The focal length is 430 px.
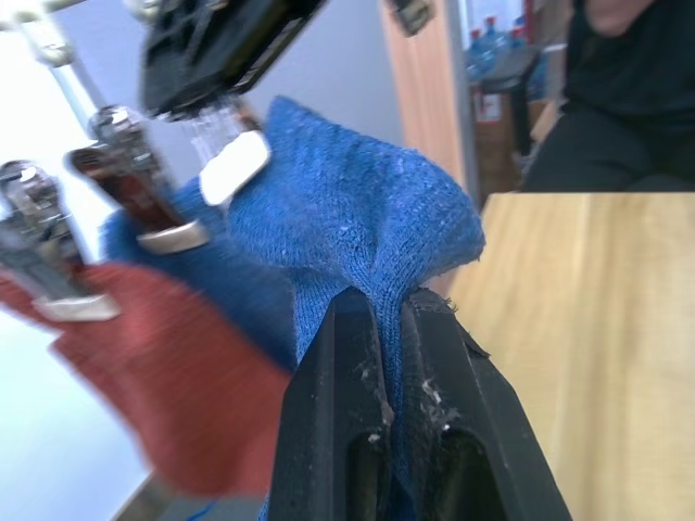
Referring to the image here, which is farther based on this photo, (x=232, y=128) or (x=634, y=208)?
(x=634, y=208)

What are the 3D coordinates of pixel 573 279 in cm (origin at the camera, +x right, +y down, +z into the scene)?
(18.1, 1.9, 33.7)

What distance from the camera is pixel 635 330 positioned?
0.289 meters

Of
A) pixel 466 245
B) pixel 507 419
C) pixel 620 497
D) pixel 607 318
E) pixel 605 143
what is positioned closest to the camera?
pixel 507 419

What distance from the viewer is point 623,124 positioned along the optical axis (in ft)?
3.061

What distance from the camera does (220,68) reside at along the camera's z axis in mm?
111

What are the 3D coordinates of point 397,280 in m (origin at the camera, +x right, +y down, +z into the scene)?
(0.010, 0.005, 0.084)

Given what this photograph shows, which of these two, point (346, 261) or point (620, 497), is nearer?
point (346, 261)

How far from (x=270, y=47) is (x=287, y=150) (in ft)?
0.091

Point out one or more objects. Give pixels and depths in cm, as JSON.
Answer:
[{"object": "seated person", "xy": [624, 88], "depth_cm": 91.8}, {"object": "end clip", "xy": [234, 167], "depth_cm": 12.2}]

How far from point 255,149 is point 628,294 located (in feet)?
1.016

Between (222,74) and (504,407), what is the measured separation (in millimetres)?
102

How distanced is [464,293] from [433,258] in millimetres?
286

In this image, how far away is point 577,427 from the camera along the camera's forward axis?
9.88 inches

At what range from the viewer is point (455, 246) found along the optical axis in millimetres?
89

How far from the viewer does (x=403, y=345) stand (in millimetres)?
76

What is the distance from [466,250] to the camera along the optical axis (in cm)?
9.2

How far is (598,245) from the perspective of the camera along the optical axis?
0.358m
